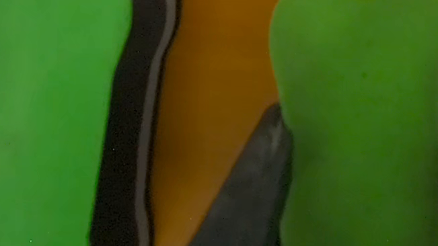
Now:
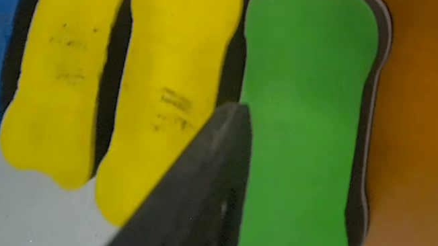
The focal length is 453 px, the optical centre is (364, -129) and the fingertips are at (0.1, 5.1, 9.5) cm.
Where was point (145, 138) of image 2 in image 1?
out of view
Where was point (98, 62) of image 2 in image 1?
out of view
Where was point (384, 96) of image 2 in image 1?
[171, 86]
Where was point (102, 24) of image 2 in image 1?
out of view
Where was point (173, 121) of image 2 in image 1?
out of view
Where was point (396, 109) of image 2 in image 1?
[187, 100]
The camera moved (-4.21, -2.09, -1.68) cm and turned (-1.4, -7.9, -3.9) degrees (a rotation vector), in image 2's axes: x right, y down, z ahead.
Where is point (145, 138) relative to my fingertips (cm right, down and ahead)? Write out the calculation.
Match in image 1: out of view, so can't triangulate
Estimated depth ~ 12.8 cm
Right of the camera ~ -6.2 cm
Down from the camera ~ 7.1 cm
From the fingertips = (right, down, depth) - fingertips = (-6.2, 7.1, 12.8) - (0.1, 5.1, 9.5) = (-6.3, 2.0, 3.3) cm
Would the fingertips close on that exact spot? no
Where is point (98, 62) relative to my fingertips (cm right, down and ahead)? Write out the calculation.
Match in image 1: out of view, so can't triangulate
Estimated depth ~ 14.0 cm
Right of the camera ~ -8.2 cm
Down from the camera ~ 5.5 cm
From the fingertips = (right, down, depth) - fingertips = (-8.2, 5.5, 14.0) - (0.1, 5.1, 9.5) = (-8.3, 0.4, 4.5) cm
Would the fingertips close on that exact spot? no
